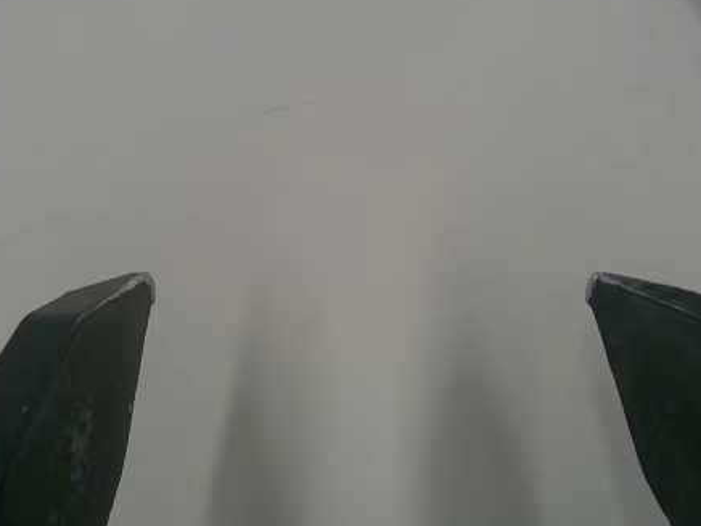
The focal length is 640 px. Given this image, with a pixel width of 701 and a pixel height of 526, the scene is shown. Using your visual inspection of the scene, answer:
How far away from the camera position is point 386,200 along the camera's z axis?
16.2 centimetres

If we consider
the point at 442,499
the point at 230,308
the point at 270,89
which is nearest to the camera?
the point at 442,499

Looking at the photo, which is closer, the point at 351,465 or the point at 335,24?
the point at 351,465

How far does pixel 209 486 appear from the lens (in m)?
0.133

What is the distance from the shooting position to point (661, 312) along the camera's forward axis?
8.4 centimetres

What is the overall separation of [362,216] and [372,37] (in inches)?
2.44

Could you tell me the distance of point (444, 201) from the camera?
0.527 ft

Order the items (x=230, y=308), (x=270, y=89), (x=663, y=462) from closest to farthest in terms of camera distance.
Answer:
(x=663, y=462)
(x=230, y=308)
(x=270, y=89)

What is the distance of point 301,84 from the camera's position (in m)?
0.182

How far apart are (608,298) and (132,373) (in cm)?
7.2

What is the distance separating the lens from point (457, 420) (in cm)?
13.6

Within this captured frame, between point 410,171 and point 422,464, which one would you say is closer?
point 422,464

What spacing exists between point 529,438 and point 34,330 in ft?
0.326

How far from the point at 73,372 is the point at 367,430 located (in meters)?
0.080

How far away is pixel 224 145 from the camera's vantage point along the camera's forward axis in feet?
0.575

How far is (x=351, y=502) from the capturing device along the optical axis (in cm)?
13.0

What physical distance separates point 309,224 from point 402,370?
0.044 metres

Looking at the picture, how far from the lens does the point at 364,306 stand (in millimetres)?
150

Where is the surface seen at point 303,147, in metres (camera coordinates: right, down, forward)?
(-0.013, -0.032, 0.173)

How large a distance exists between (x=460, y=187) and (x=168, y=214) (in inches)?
3.02

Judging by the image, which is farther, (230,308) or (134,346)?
(230,308)

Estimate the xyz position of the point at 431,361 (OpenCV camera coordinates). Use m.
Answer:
(0.018, 0.022, 0.142)

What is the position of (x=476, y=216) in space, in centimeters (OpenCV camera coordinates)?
(3.1, -1.2, 15.7)
